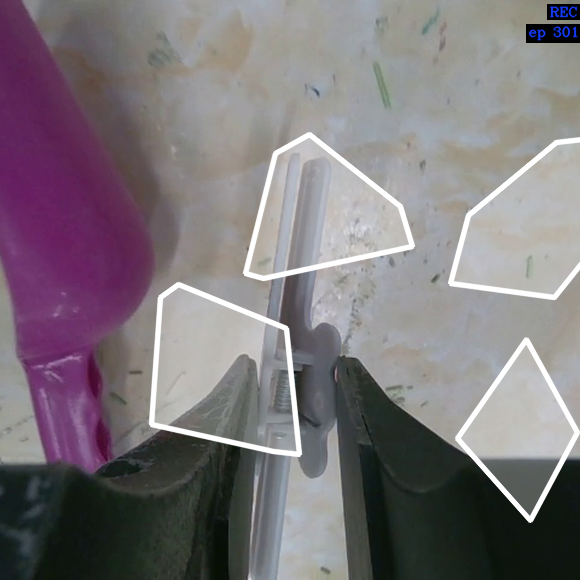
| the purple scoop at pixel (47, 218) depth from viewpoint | 15.0 centimetres |
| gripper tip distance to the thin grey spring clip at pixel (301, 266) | 3.1 centimetres |
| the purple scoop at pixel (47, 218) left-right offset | 7.4 centimetres left |
